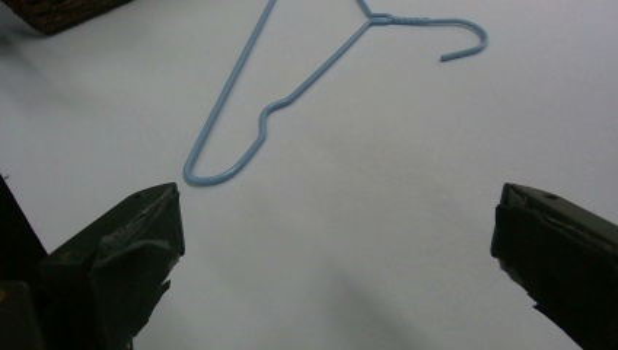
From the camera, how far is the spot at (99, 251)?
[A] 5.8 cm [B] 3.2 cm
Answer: A
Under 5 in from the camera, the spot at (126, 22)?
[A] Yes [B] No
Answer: B
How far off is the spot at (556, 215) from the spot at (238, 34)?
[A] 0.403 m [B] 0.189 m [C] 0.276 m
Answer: C
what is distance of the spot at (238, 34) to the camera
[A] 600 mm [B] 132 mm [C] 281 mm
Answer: C
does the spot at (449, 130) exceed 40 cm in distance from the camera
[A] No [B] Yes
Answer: A
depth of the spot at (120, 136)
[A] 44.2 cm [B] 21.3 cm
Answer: B
